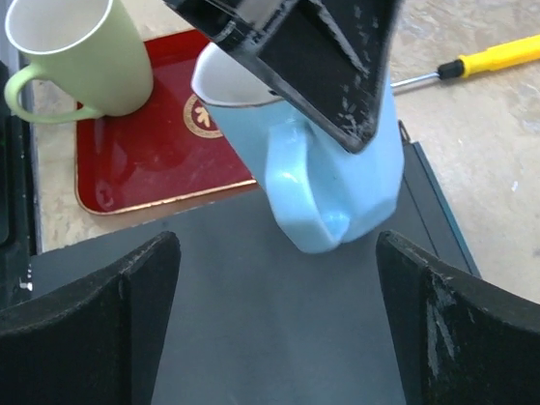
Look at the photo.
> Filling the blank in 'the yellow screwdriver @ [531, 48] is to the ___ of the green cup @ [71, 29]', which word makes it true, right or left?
right
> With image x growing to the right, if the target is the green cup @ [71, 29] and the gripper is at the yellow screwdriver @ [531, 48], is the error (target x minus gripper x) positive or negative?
negative
